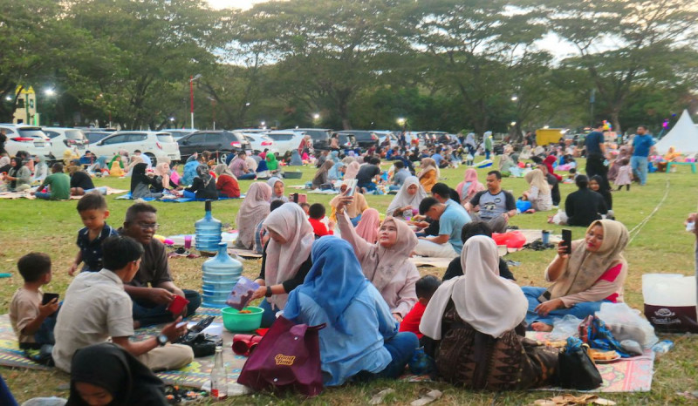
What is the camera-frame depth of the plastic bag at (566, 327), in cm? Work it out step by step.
Edges: (549, 333), (578, 333)
Actual size parallel to the image plane ≈ 21.4 cm
Size in the image = 578 − 549 = 29 px
Focal length ≈ 740 px
Depth = focal length × actual size / size in the image = 740 × 21.4 / 29 = 546.1 cm
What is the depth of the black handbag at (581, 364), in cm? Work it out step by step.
Edges: (576, 337), (576, 390)
Actual size parallel to the image plane ≈ 30.6 cm
Size in the image = 390 − 337 = 53 px
Depth = focal length × actual size / size in the image = 740 × 30.6 / 53 = 427.2 cm
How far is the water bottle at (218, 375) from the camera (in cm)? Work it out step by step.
Edges: (219, 345), (219, 399)
Actual size parallel to the image plane ≈ 31.0 cm
Size in the image = 399 − 345 = 54 px
Depth = focal length × actual size / size in the image = 740 × 31.0 / 54 = 424.8 cm
